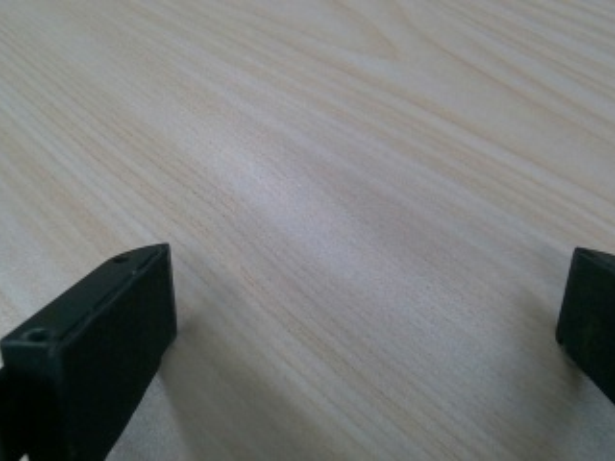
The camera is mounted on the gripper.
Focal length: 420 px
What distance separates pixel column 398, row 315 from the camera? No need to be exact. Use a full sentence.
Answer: The estimated depth of pixel column 398, row 315 from the camera is 99 mm.
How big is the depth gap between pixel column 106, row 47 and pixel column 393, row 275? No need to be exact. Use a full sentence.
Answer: Relative to the camera, pixel column 106, row 47 is deeper than pixel column 393, row 275 by 44 mm.
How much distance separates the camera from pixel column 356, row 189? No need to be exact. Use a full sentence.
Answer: The photo places pixel column 356, row 189 at a depth of 116 mm.
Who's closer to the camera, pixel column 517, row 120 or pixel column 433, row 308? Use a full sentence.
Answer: Of the two, pixel column 517, row 120 and pixel column 433, row 308, the one nearest the camera is pixel column 433, row 308.
